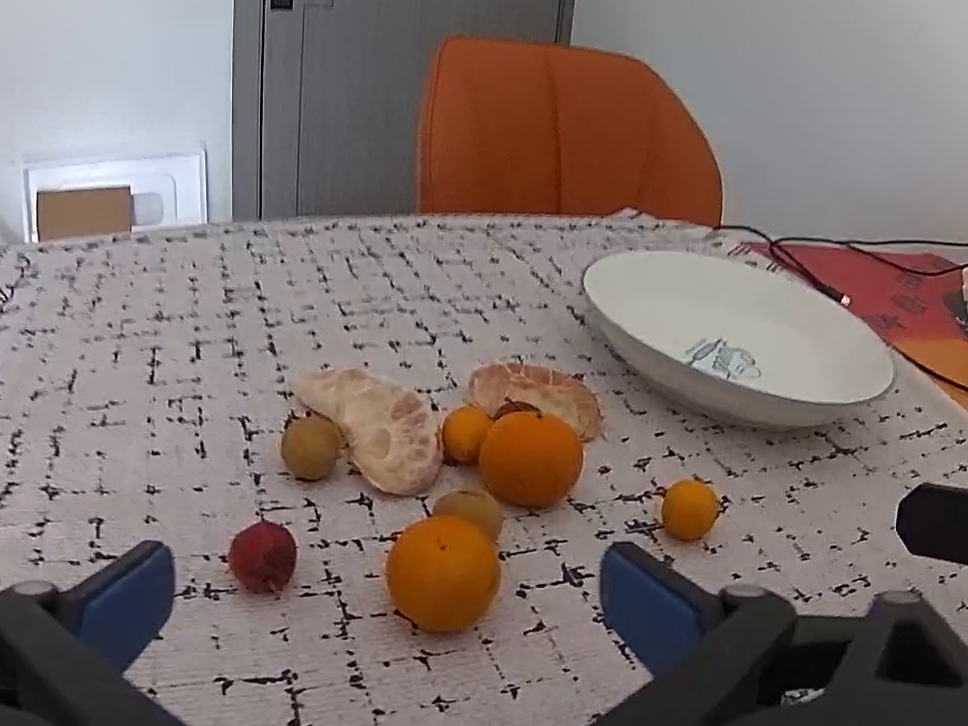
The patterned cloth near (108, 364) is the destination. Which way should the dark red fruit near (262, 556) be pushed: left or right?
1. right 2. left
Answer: 2
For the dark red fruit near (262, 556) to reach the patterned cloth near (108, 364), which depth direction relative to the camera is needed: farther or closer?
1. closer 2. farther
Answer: 2
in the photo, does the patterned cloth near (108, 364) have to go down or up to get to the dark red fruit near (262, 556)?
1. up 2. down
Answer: 2
